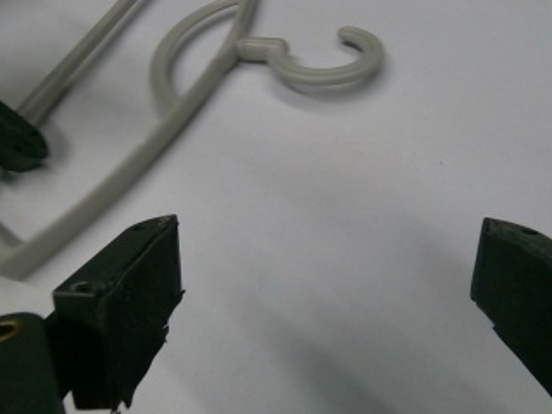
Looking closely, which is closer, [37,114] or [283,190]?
[283,190]

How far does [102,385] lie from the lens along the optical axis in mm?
64

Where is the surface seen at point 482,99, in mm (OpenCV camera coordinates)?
(107, -56, 189)

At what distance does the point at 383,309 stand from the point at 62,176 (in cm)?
16.9

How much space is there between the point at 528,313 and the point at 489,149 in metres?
0.12

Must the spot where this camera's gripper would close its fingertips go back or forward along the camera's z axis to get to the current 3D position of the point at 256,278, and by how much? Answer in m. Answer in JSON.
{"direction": "forward", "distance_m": 0.039}

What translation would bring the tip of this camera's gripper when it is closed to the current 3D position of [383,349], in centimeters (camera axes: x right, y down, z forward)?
(2.5, 4.3, 1.7)

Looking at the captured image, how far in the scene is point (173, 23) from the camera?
267 millimetres

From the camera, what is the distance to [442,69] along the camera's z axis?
20.5 cm

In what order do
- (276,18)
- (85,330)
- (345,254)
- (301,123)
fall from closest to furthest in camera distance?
1. (85,330)
2. (345,254)
3. (301,123)
4. (276,18)

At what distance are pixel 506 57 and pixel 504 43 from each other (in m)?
0.01

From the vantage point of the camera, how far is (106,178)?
7.47 inches

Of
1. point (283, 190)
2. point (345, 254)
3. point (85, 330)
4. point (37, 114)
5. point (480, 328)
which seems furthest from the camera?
point (37, 114)

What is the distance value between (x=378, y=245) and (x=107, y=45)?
22.9 centimetres

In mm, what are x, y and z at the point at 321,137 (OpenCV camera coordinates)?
(23, -35, 188)

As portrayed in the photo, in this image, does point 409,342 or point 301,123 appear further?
point 301,123

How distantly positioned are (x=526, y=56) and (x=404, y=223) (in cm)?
13.4

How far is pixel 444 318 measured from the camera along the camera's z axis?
0.13 meters

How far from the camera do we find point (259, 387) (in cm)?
12.8

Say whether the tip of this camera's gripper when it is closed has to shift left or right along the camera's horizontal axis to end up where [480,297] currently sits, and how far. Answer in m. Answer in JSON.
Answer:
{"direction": "right", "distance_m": 0.038}

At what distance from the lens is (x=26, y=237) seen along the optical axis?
0.585 feet

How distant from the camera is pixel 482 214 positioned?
0.15m

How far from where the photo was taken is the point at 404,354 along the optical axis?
127 millimetres

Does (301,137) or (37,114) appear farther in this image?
(37,114)

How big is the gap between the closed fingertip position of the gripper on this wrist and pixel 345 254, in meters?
0.04

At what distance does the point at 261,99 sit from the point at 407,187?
0.10 m

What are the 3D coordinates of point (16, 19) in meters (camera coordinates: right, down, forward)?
(-0.201, -0.145, 0.296)
